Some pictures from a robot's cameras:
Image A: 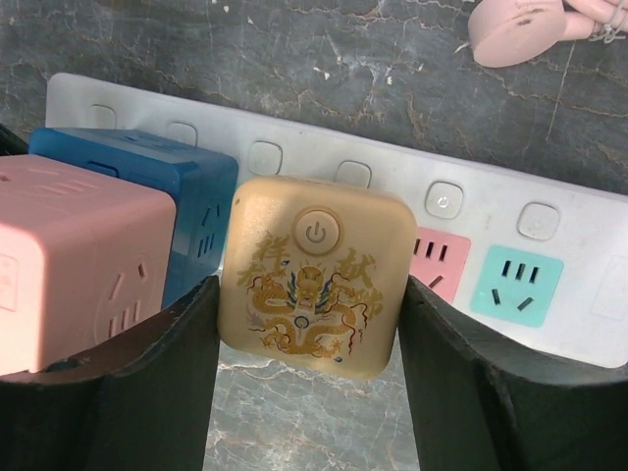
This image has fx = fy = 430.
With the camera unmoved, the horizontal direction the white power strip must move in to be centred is left.
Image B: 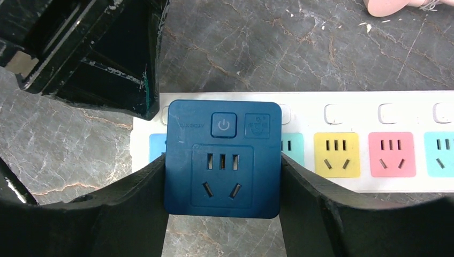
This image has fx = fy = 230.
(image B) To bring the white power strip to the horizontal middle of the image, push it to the left.
